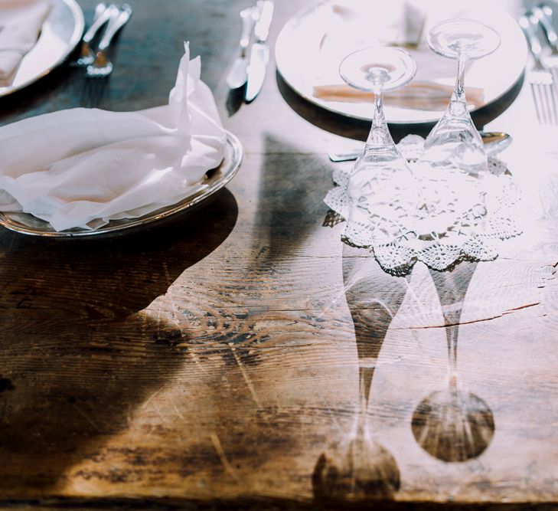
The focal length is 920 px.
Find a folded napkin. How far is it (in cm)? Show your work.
Location: (402, 95)
Opposite edges: (313, 93), (483, 96)
Span in pixels = √((483 - 313)² + (96 - 93)²) = 170 px
Real span ≈ 19.4 cm
Depth = focal length × real span / span in pixels = 920 × 19.4 / 170 = 105.0 cm
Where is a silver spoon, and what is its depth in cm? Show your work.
Location: (487, 137)
Opposite edges: (329, 157), (511, 140)
Span in pixels = √((511 - 329)² + (157 - 140)²) = 183 px
Real span ≈ 19.6 cm
Depth = focal length × real span / span in pixels = 920 × 19.6 / 183 = 98.5 cm
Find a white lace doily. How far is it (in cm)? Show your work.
Location: (430, 213)
Opposite edges: (337, 213), (514, 210)
Span in pixels = √((514 - 337)² + (213 - 210)²) = 177 px
Real span ≈ 17.7 cm
Depth = focal length × real span / span in pixels = 920 × 17.7 / 177 = 92.0 cm
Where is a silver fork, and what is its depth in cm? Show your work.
Location: (107, 37)
Opposite edges: (93, 77), (126, 4)
Span in pixels = √((126 - 93)² + (77 - 4)²) = 80 px
Real span ≈ 10.1 cm
Depth = focal length × real span / span in pixels = 920 × 10.1 / 80 = 116.2 cm
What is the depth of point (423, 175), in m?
0.945
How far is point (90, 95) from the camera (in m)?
1.111
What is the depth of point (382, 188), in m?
0.915
